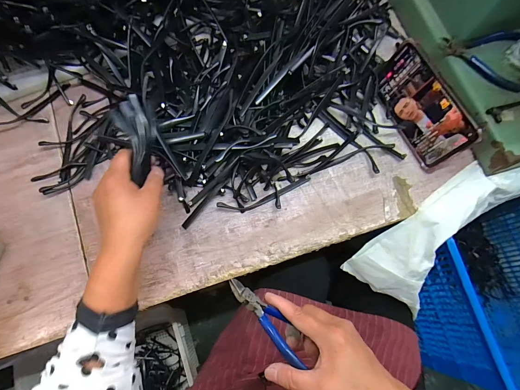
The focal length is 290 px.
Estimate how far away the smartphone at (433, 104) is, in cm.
39.1
